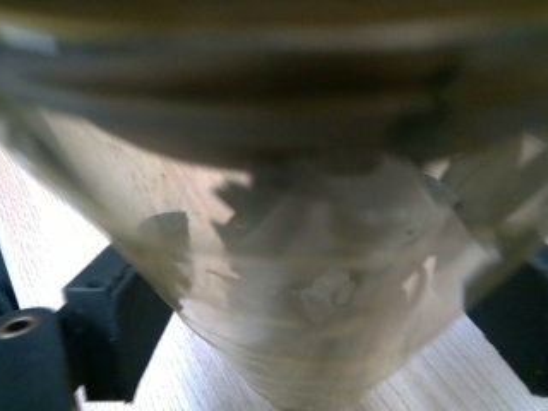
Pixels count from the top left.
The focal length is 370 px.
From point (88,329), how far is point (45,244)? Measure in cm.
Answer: 14.4 centimeters
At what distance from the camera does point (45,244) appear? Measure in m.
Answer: 0.186 meters
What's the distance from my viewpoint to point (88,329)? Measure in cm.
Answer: 6.7 centimeters
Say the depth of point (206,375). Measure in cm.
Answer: 14.7 centimeters
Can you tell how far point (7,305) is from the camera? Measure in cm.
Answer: 19.6 centimeters
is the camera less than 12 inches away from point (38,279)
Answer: yes
